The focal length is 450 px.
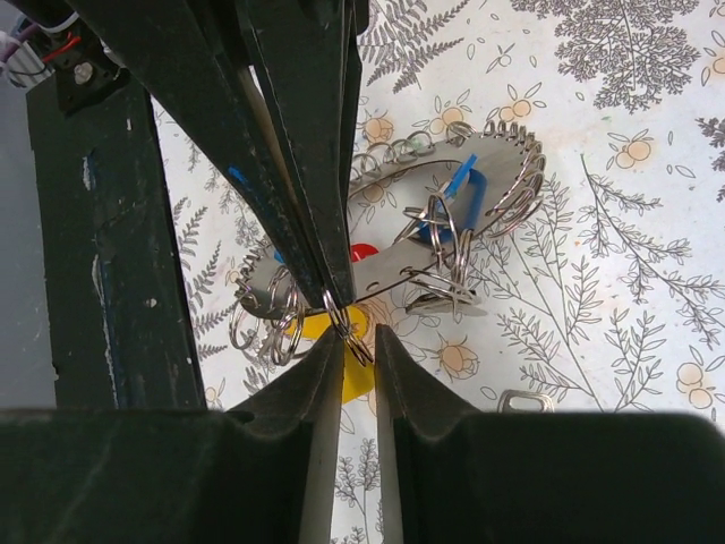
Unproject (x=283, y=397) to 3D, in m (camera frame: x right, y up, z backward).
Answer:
(-0.015, -0.023, -0.086)

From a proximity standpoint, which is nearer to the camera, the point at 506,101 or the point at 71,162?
the point at 506,101

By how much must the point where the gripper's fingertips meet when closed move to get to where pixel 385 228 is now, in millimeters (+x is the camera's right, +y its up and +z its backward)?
(14, 46, -101)

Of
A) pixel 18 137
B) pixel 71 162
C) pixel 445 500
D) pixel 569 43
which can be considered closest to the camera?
pixel 445 500

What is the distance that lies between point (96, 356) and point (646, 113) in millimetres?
364

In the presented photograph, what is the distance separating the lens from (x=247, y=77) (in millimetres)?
95

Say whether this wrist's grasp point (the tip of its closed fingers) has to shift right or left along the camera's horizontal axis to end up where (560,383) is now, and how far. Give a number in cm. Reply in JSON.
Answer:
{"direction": "right", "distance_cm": 9.3}

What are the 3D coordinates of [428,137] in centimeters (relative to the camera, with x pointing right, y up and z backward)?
(3.7, 7.9, -25.2)

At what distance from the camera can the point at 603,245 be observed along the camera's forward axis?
21.0 cm

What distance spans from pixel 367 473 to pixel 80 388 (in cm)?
21.7

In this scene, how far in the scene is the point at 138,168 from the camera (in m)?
0.334

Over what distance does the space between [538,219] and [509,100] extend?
0.069 metres

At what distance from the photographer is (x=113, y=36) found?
78mm

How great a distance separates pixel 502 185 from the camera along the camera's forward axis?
198 millimetres

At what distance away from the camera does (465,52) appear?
0.834 feet

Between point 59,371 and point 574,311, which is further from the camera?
point 59,371

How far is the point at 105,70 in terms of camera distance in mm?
359

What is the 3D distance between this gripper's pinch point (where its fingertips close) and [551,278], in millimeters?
115

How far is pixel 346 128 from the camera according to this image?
0.106 m

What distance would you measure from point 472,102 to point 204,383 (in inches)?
9.00

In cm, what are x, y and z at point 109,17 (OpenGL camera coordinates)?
(-4.4, 4.5, -7.6)

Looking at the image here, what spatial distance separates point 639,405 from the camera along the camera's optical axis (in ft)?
0.632

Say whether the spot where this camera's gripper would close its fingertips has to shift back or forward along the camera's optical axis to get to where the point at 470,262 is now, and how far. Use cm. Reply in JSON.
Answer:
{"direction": "forward", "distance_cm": 8.1}

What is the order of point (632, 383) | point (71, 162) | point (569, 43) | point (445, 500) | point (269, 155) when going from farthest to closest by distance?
point (71, 162), point (569, 43), point (632, 383), point (269, 155), point (445, 500)

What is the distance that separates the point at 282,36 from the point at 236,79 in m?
0.013

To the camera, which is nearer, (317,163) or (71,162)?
(317,163)

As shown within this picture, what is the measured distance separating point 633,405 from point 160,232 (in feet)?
0.990
